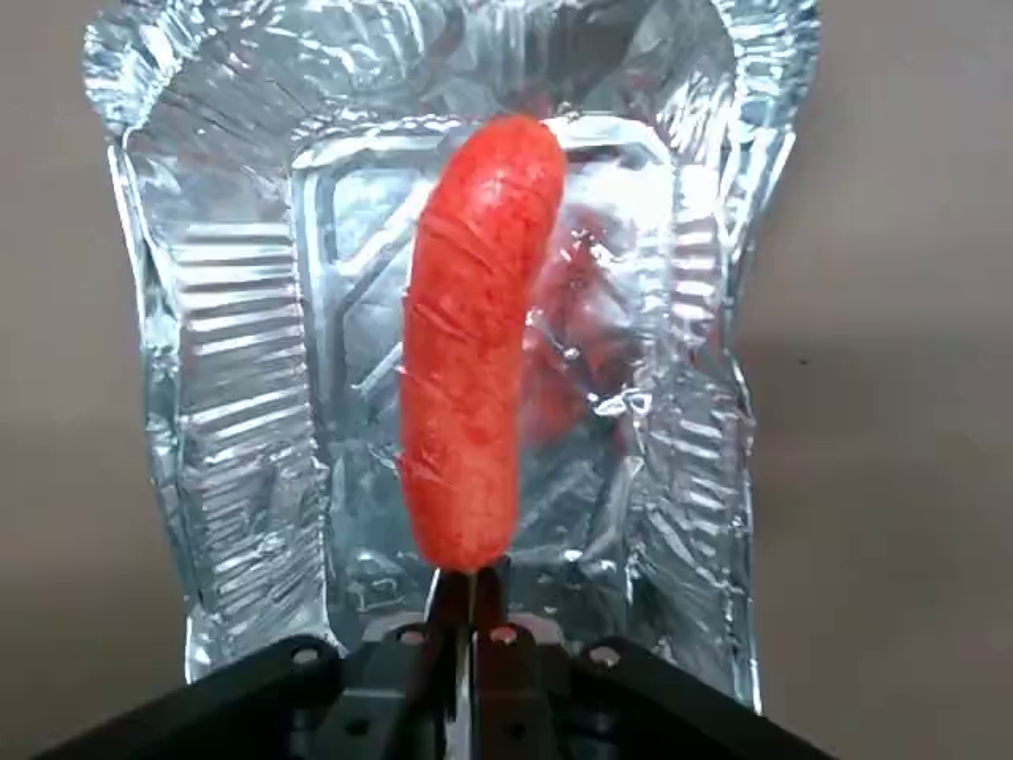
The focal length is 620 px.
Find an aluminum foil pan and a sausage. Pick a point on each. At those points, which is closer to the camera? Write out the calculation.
Aluminum foil pan: at (287, 130), depth ≈ 16.2 cm
Sausage: at (491, 212), depth ≈ 11.4 cm
Comparison: 11.4 < 16.2
Answer: sausage
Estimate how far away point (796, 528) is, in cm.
18.7
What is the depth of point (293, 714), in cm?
9.7
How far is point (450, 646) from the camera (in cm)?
11.6
